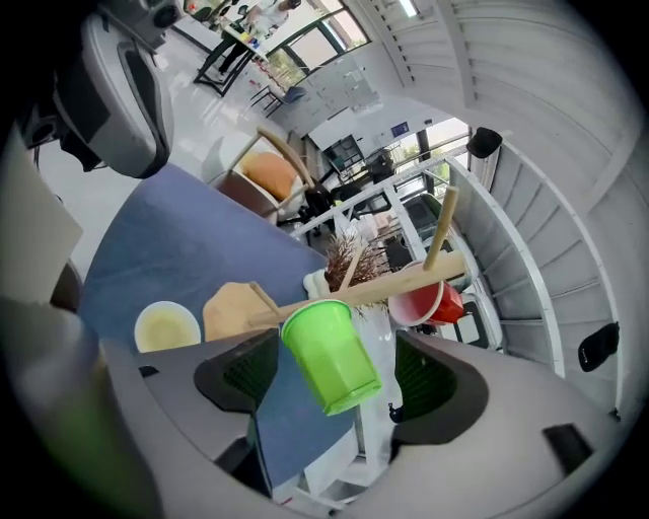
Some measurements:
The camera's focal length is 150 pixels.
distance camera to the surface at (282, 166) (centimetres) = 120.1
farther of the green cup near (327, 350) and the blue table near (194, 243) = blue table
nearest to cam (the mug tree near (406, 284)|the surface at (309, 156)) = mug tree near (406, 284)
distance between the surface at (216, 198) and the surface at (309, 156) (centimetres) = 284.7
